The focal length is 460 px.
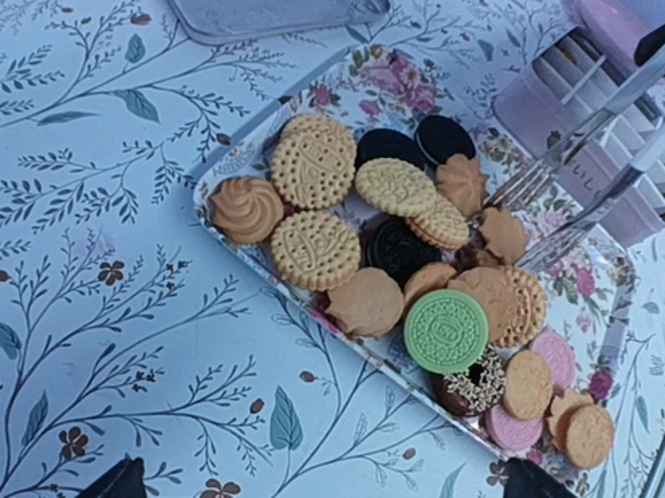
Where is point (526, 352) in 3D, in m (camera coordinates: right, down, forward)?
(0.119, 0.063, 0.259)

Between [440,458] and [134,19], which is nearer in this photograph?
[440,458]

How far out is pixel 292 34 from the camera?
331mm

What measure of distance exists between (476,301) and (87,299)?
20.2 cm

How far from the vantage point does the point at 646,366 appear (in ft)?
1.03

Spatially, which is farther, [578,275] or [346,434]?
[578,275]

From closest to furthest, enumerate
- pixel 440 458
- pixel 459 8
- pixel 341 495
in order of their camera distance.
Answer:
pixel 341 495, pixel 440 458, pixel 459 8

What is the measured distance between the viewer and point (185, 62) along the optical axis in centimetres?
29.0

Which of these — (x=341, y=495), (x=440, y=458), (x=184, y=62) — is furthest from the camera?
(x=184, y=62)

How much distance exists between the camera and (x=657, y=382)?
0.31 meters

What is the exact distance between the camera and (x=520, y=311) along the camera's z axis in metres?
0.25

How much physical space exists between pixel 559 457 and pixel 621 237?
0.20 metres

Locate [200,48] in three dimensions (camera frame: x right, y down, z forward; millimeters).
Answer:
(-94, -145, 299)

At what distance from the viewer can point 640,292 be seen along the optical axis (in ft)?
1.13

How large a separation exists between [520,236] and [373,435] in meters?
0.16

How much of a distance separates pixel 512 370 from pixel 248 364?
152mm

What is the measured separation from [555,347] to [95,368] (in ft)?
0.91

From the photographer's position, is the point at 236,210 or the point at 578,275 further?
the point at 578,275

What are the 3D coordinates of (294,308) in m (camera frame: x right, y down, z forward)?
(-0.021, 0.032, 0.245)

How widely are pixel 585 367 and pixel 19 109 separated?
424 mm

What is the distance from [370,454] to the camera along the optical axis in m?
0.23

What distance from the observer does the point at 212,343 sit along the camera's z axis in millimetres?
224

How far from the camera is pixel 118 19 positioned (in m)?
0.29
